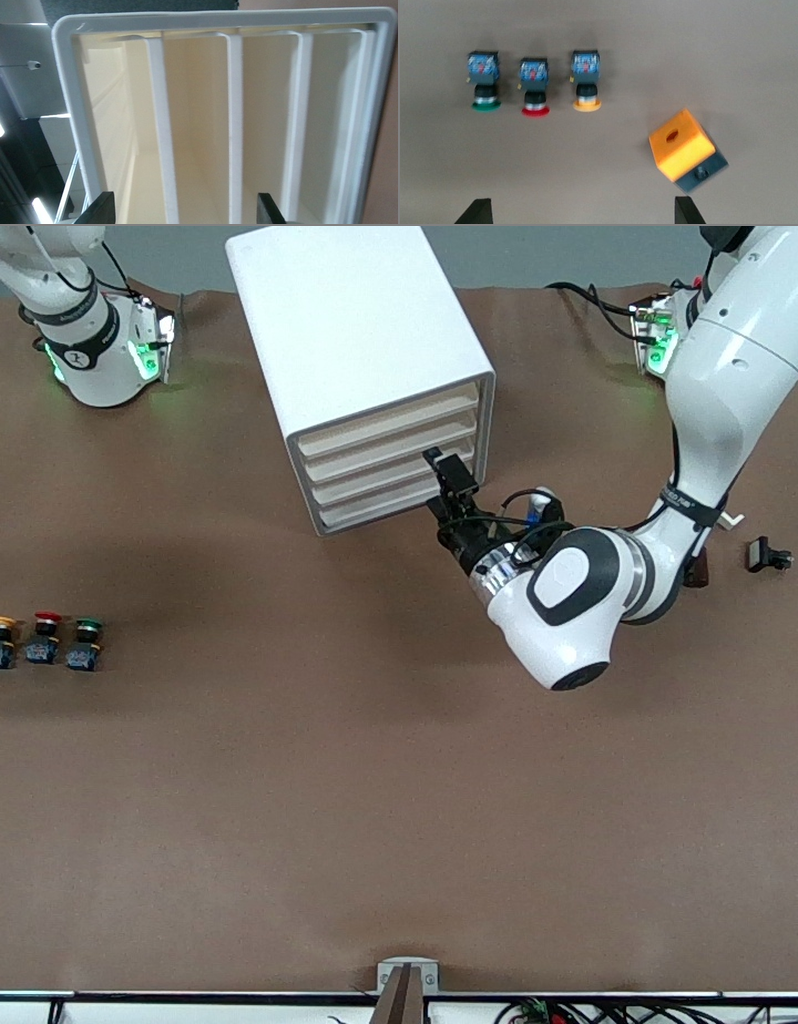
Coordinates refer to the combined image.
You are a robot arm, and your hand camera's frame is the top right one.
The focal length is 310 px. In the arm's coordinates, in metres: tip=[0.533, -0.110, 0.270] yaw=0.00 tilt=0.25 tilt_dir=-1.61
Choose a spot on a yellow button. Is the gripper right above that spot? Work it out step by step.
Yellow button: pixel (586, 85)
Spot straight below the gripper: (594, 66)
Error right in the image ≈ -0.012 m
Error up in the image ≈ -0.029 m
Image right, in the arm's axes = (cos(yaw), sin(yaw)) = (cos(0.00), sin(0.00)) = (1.000, 0.000)
Image up, in the arm's axes = (-sin(yaw), cos(yaw)) = (0.000, 1.000)
Move = error right * image right + error up * image up = -0.012 * (1.000, 0.000) + (-0.029) * (0.000, 1.000) = (-0.012, -0.029) m
Goal = tip + move = (0.533, -0.110) + (-0.012, -0.029) = (0.521, -0.139) m
Distance to move = sqrt((-0.012)^2 + (-0.029)^2) = 0.031 m
Lined up (within 0.02 m)? 0.031 >= 0.02, so no
